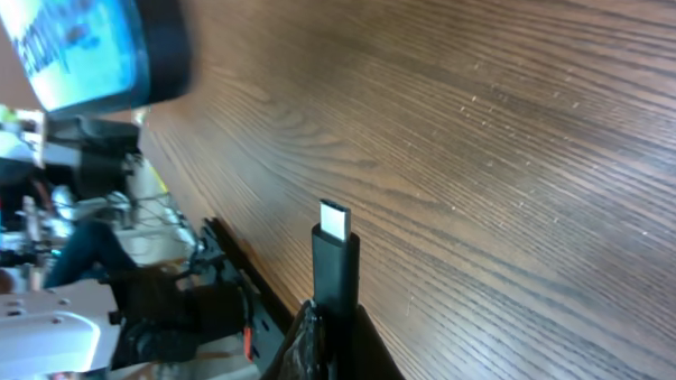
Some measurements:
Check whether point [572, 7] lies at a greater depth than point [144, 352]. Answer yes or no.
no
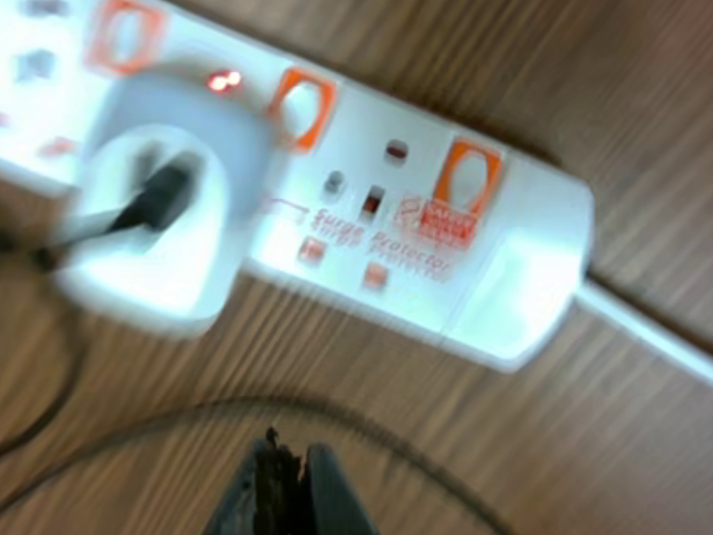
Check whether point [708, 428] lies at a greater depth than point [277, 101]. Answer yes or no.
yes
